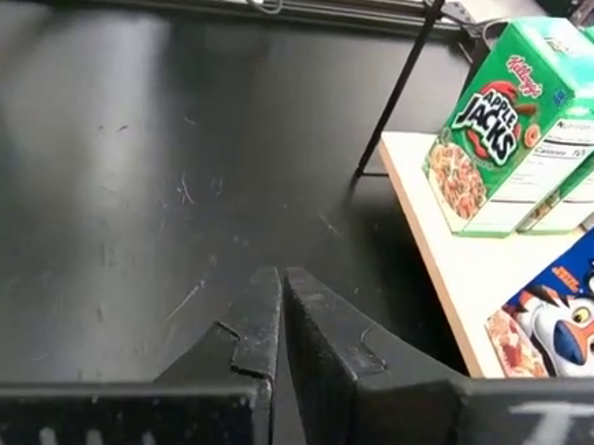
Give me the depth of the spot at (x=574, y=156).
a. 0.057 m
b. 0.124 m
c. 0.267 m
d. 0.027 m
c
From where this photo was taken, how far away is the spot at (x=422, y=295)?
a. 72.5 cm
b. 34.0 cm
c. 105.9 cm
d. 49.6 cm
b
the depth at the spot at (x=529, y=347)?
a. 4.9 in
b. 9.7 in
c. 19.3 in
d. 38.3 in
b
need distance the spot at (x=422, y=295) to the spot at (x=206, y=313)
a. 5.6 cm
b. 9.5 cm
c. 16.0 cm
c
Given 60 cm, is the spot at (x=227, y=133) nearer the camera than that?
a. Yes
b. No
a
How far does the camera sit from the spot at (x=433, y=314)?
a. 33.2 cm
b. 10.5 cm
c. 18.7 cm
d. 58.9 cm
a
